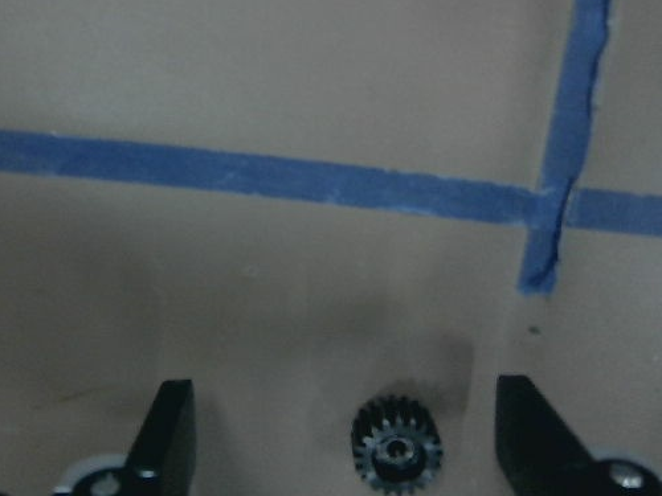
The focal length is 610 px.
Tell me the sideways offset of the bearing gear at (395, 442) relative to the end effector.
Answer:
Right: 0.013 meters.
